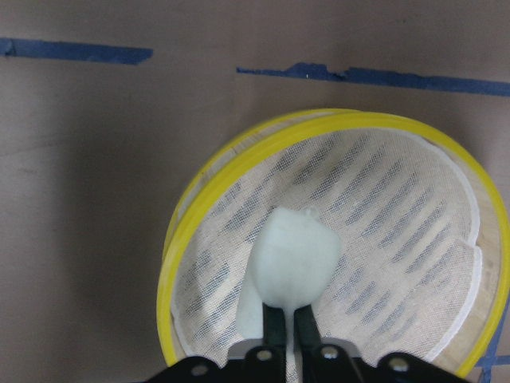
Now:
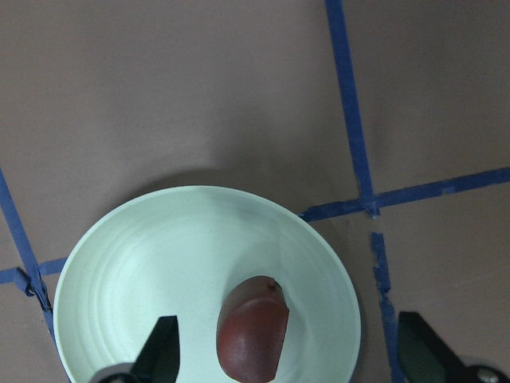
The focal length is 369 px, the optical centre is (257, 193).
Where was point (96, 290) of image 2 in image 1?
out of view
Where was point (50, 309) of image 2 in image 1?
out of view
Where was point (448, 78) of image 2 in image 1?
out of view
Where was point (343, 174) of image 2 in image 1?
out of view
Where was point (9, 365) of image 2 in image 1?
out of view
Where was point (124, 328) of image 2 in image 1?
out of view
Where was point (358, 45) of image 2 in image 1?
out of view
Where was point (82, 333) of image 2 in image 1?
out of view
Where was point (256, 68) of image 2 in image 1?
out of view
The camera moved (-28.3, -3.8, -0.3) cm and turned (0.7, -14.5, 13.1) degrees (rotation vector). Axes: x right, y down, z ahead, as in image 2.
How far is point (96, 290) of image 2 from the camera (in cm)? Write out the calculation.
In image 1: out of view, so can't triangulate
Depth ≈ 25.0 cm
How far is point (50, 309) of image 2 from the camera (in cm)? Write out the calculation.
In image 1: out of view, so can't triangulate
Depth ≈ 26.6 cm
